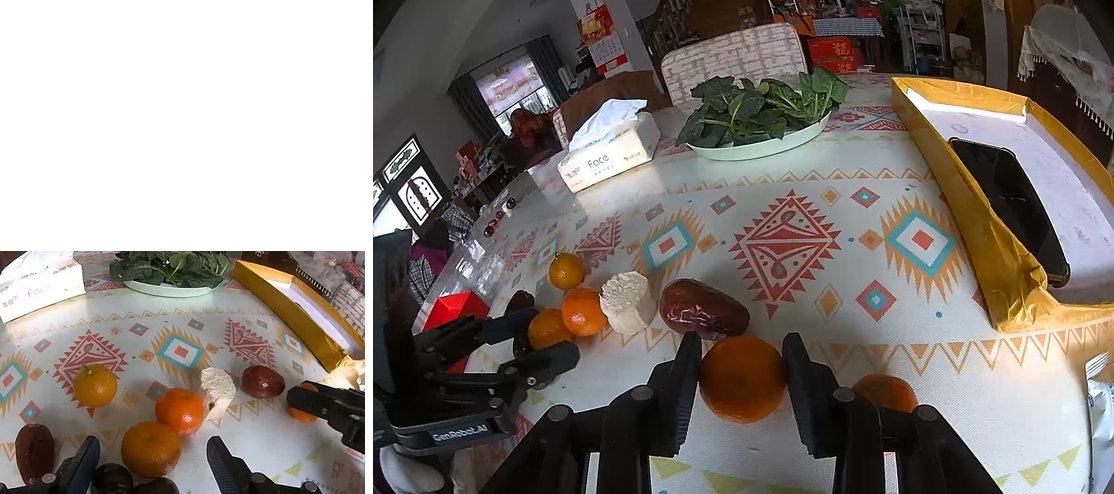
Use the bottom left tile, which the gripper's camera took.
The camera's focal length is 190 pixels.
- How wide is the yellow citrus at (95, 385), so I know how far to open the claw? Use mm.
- I'd put it at 33 millimetres.
